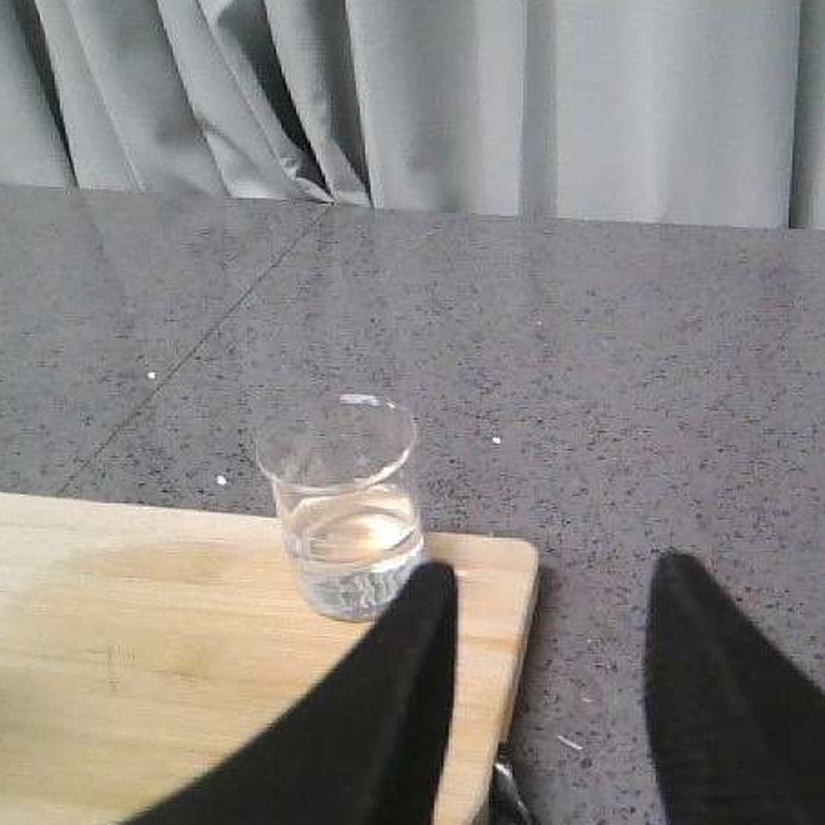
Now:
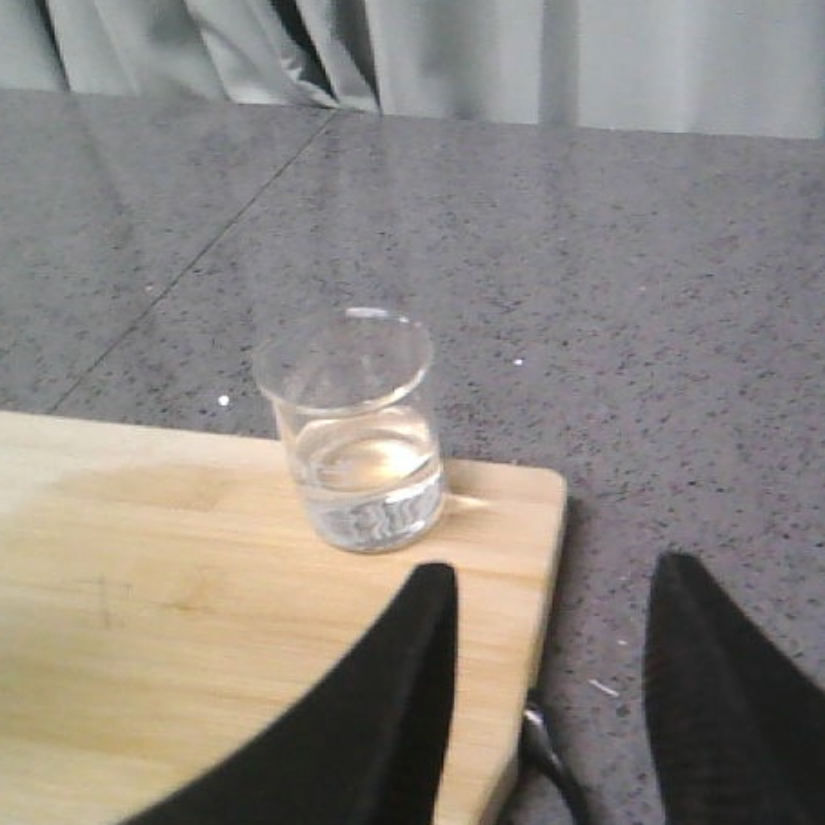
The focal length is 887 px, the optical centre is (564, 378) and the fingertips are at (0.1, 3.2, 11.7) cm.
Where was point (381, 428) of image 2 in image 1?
[368, 504]
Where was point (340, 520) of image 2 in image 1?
[330, 590]
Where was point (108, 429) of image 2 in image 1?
[113, 509]
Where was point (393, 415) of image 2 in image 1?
[380, 492]
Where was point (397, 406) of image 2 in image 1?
[383, 483]
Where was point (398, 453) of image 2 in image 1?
[384, 527]
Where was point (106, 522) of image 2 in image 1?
[112, 596]
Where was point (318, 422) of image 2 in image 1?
[311, 499]
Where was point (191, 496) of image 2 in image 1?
[192, 571]
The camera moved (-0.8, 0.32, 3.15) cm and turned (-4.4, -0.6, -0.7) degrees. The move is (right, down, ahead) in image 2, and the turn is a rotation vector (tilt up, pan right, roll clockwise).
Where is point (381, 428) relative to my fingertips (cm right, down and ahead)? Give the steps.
In image 1: (368, 504)
Lens distortion: small
Without the rotation = (368, 504) rotated by (4.4, 0.6, 0.7) degrees = (378, 433)
Shift in y = 433 - 428 = 5 px, too small to triangulate
Estimated depth ≈ 24.2 cm
Right of the camera = (x - centre x) · depth / focal length = (381 - 564) · 24.2 / 887 = -5.0 cm
Down from the camera = (y - centre y) · depth / focal length = (428 - 378) · 24.2 / 887 = 1.4 cm
From the fingertips = (right, down, depth) - fingertips = (-5.0, 1.4, 24.2) - (0.1, 3.2, 11.7) = (-5.1, -1.8, 12.5) cm
Is that point where the fingertips would close? no
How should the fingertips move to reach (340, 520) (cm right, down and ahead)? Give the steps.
In image 1: (330, 590)
Lens distortion: small
Without the rotation = (330, 590) rotated by (4.4, 0.6, 0.7) degrees = (341, 516)
Shift in y = 516 - 520 = -4 px, too small to triangulate
Estimated depth ≈ 26.2 cm
Right of the camera = (x - centre x) · depth / focal length = (340 - 564) · 26.2 / 887 = -6.6 cm
Down from the camera = (y - centre y) · depth / focal length = (520 - 378) · 26.2 / 887 = 4.2 cm
From the fingertips = (right, down, depth) - fingertips = (-6.6, 4.2, 26.2) - (0.1, 3.2, 11.7) = (-6.7, 1.0, 14.5) cm
Is that point where the fingertips would close? no
